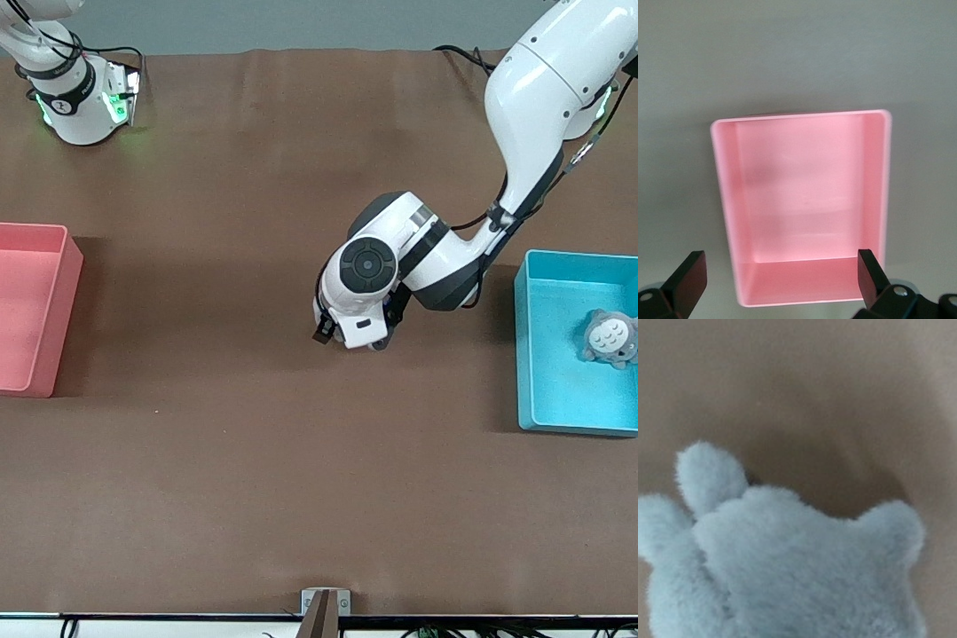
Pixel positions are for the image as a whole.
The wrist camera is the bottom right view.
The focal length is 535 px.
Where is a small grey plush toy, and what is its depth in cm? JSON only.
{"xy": [780, 634], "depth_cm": 13.9}
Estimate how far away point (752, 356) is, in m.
0.184
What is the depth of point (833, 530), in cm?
15.2
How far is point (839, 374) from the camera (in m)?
0.182
